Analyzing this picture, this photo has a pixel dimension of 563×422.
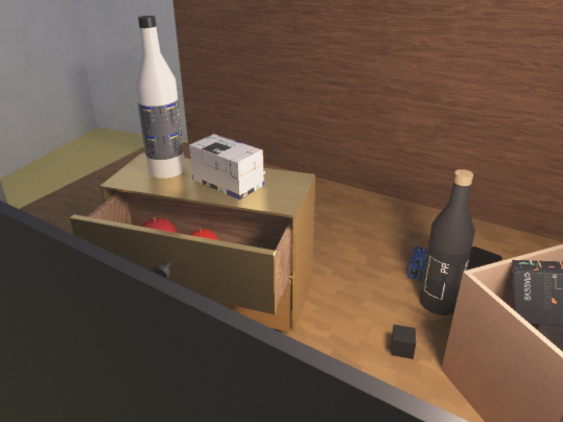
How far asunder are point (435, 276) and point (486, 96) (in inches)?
22.86

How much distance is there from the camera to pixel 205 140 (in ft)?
2.92

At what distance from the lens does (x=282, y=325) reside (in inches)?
36.62

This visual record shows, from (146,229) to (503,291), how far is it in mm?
598

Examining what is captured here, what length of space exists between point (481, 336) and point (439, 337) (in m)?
0.19

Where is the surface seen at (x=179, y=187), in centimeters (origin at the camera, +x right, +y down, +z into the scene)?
(-19.6, -4.5, 89.0)

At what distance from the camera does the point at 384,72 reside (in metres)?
1.37

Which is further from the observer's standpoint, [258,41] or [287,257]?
[258,41]

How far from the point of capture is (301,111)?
1574 millimetres

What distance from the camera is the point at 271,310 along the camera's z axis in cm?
78.7

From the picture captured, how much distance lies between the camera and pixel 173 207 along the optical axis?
0.94m

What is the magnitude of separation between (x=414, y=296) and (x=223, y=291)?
0.45 m

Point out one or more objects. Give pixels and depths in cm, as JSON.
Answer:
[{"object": "bottle", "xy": [158, 107], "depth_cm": 84.4}, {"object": "box", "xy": [227, 165], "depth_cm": 83.0}]

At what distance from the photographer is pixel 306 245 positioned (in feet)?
3.09

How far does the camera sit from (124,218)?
3.174 feet

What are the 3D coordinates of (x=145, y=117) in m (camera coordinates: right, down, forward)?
(-0.254, -0.175, 0.858)

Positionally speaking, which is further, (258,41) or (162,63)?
(258,41)
